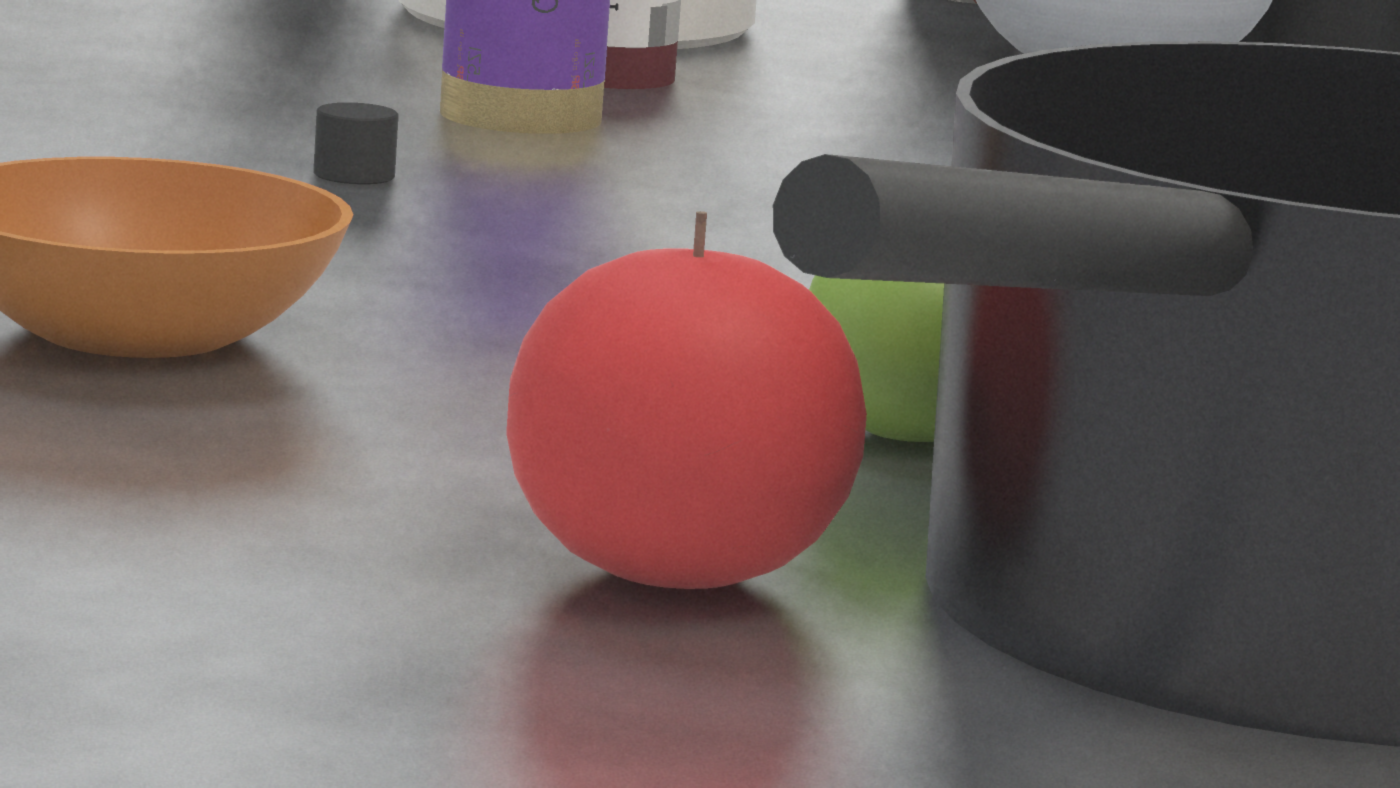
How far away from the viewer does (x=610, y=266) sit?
1.026m

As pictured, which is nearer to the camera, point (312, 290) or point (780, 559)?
point (780, 559)

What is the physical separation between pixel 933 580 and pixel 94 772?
0.233m

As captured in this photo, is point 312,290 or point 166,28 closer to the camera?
point 312,290

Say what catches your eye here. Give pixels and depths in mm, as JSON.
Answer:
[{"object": "bowl", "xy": [157, 283], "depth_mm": 1166}]

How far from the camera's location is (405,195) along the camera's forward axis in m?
1.412

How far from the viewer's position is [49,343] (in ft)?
3.958

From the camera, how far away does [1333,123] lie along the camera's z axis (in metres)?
1.128

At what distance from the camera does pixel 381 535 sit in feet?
3.476

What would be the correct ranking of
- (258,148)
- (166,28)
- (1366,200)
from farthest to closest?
1. (166,28)
2. (258,148)
3. (1366,200)

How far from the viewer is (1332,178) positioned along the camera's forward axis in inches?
44.52

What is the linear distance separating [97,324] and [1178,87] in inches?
11.30

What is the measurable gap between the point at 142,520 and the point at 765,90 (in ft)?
1.970

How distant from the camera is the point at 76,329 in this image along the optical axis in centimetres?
118.3

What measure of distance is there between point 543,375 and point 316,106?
0.539 m

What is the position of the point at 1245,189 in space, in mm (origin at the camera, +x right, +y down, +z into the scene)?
(136, -51, 1129)

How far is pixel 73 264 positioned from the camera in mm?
1163

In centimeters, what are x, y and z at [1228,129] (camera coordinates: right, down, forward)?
(13.1, -6.6, 112.4)
